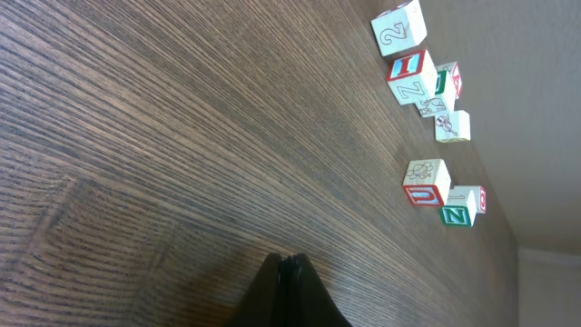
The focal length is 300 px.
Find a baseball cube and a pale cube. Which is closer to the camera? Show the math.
Baseball cube: pixel (427, 181), depth ≈ 24.5 cm
Pale cube: pixel (398, 25), depth ≈ 22.3 cm
Comparison: 22.3 < 24.5
Answer: pale cube
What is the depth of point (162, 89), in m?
0.112
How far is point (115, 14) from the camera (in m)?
0.102
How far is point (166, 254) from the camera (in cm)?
11.0
